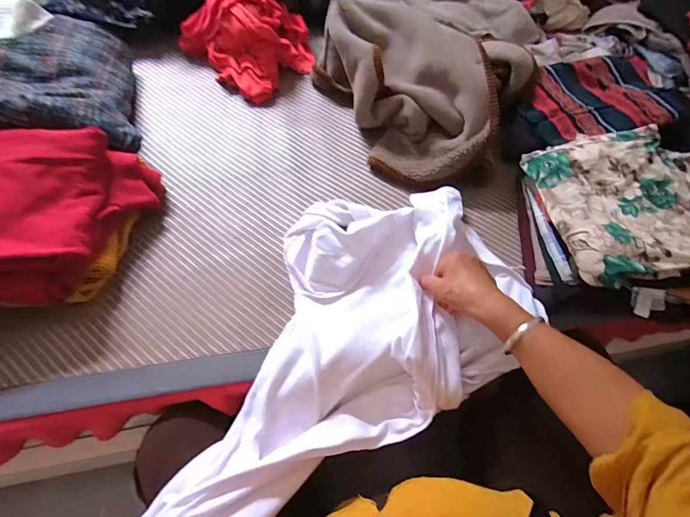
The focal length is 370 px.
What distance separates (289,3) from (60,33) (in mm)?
430

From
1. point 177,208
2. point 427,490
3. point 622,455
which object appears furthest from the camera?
point 177,208

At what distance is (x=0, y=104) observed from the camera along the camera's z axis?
1.722ft

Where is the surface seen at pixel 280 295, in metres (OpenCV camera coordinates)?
(-0.090, 0.052, 0.544)

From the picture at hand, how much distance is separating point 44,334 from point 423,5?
97.4cm

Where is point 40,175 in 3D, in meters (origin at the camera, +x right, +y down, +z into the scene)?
(-0.393, -0.110, 0.515)

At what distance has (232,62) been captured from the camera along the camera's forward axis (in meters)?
0.75

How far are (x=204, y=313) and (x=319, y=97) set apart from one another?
18.74 inches

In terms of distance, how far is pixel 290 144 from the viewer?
70.6cm

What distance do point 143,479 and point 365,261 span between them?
0.38 metres

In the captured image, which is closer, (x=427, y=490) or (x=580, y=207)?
(x=427, y=490)

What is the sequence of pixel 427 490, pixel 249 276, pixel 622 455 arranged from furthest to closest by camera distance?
pixel 249 276 > pixel 427 490 > pixel 622 455

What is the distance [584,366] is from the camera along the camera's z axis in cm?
33.9

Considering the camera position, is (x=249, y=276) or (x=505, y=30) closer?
(x=249, y=276)

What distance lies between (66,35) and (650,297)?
3.257ft

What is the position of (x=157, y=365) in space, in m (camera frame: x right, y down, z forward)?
(-0.235, 0.134, 0.500)

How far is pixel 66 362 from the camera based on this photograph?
0.51 meters

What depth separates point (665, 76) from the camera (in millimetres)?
718

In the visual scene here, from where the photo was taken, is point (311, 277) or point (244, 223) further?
point (244, 223)

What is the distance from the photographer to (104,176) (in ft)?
1.80

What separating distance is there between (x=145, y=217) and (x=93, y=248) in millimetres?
96

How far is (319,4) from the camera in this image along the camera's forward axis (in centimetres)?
84.6

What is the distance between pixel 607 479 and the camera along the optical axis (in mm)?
303
